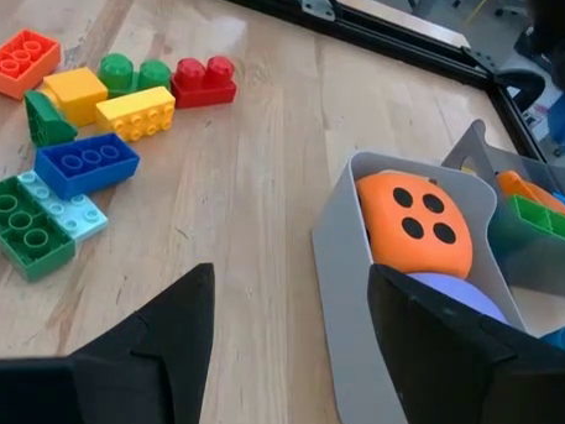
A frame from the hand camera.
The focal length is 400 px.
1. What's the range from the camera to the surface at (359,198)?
0.291m
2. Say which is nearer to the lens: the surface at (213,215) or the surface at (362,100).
The surface at (213,215)
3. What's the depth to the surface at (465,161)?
0.391m
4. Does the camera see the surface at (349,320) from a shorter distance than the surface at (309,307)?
Yes
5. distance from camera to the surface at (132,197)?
0.302m
